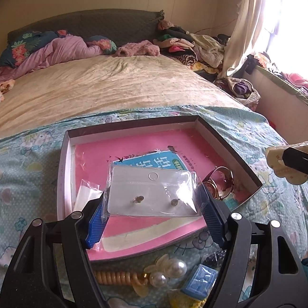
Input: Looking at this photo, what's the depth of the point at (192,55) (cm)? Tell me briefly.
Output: From where the picture was taken, the point at (192,55) is about 127 centimeters away.
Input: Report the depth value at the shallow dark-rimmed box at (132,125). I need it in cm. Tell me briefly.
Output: From the viewpoint of this photo, the shallow dark-rimmed box at (132,125) is 29 centimeters away.
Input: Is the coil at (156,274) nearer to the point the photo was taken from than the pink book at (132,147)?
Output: yep
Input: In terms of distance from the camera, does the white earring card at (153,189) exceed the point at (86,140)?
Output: nope
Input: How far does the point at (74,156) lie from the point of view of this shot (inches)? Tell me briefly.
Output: From the viewpoint of this photo, the point at (74,156) is 9 inches away.
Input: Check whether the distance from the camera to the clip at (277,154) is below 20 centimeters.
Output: yep
